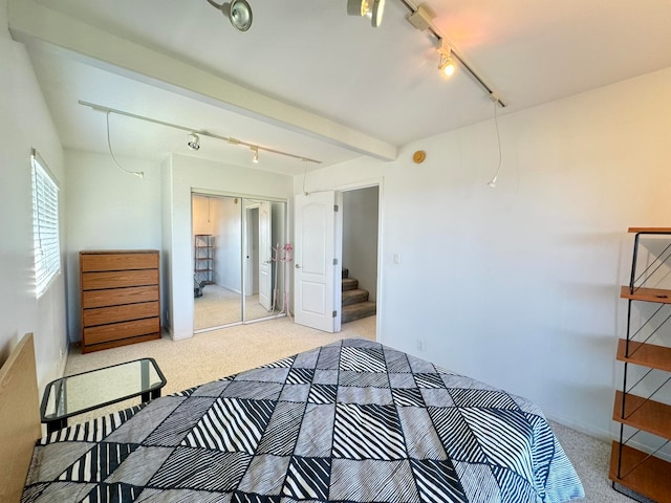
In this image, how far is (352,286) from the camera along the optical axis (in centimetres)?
542

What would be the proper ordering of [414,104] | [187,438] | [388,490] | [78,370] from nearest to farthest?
[388,490]
[187,438]
[414,104]
[78,370]

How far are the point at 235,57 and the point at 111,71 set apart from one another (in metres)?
0.68

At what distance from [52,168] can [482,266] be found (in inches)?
158

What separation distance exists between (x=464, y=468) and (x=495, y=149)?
7.86ft

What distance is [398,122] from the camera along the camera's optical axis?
8.15 ft

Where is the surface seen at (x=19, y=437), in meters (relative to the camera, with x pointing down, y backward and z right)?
(0.62, -0.92, -1.05)

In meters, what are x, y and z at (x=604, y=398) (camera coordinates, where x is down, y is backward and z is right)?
(1.03, -1.93, 1.89)

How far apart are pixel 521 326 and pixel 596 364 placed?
0.48 meters

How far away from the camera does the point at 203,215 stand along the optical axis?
525 cm

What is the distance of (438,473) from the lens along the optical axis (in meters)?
0.92

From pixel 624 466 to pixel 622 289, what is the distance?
3.47 feet

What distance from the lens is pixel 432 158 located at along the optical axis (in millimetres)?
2842

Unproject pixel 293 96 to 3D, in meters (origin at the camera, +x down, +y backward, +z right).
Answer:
(-1.15, -2.05, -0.32)

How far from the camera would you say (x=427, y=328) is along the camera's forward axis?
2.91m

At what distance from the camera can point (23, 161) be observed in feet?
4.77

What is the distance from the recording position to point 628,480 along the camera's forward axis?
60.3 inches

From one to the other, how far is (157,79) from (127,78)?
0.25m

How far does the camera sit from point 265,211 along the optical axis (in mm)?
4863

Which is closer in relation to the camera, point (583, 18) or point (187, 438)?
point (187, 438)

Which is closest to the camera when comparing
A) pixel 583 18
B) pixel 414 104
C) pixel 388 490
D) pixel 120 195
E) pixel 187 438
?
pixel 388 490

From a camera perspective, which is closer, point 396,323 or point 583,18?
point 583,18
